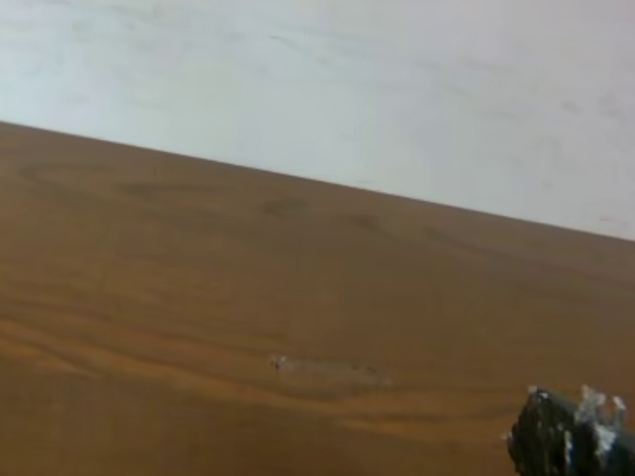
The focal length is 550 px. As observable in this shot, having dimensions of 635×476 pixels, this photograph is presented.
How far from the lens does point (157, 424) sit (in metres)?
0.29

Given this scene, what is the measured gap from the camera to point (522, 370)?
0.41m

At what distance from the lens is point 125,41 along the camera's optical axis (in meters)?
0.54

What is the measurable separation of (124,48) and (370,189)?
1.003 ft

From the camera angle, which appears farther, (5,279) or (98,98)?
(98,98)

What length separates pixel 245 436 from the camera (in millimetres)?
298

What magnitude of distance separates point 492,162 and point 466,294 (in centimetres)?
20.0

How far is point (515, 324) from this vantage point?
465mm

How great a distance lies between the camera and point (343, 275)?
467 millimetres

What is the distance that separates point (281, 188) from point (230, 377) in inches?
11.34

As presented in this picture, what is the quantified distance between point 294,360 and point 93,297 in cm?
14.4

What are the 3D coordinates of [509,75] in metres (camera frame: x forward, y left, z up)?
(0.584, -0.187, 0.162)

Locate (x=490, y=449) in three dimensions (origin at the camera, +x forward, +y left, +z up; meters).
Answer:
(0.339, -0.100, -0.125)

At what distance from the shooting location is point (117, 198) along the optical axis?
0.48m

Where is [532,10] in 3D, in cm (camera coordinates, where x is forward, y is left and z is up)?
(55.7, -19.9, 21.3)

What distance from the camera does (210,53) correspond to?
0.55m

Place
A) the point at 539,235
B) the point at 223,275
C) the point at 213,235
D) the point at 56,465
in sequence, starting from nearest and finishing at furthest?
the point at 56,465
the point at 223,275
the point at 213,235
the point at 539,235

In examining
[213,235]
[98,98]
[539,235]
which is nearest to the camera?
[213,235]

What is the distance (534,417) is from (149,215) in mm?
425

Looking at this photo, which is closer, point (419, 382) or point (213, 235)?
point (419, 382)

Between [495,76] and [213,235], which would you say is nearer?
[213,235]

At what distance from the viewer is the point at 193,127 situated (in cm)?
58.9

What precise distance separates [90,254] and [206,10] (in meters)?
0.28
